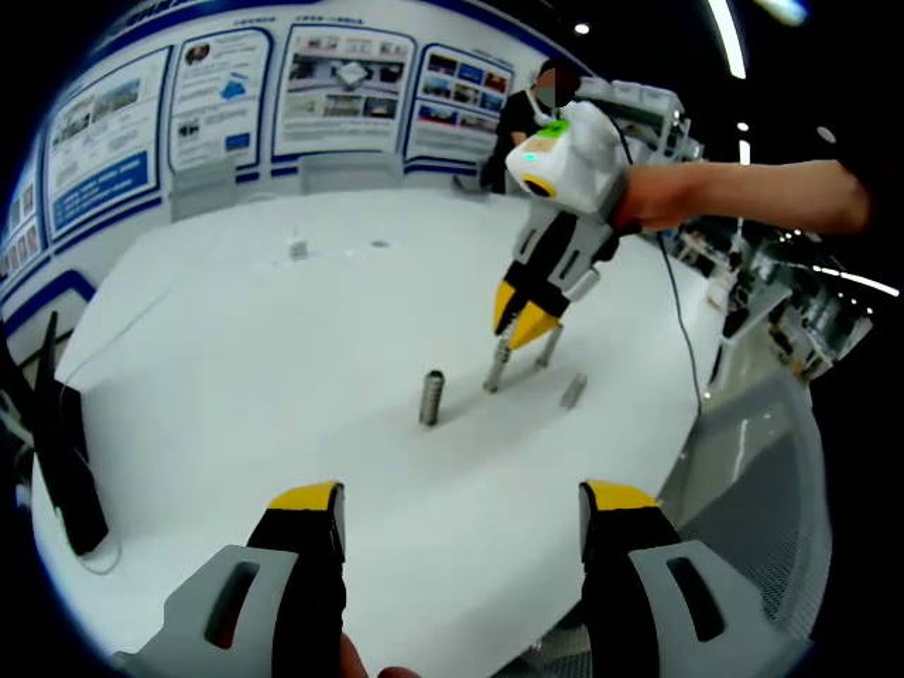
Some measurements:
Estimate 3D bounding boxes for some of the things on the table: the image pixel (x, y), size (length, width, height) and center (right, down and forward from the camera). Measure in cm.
1. silver metal cylinder: [434, 382], [1.4, 1.3, 5.7], [-1.7, 5.1, 24.0] cm

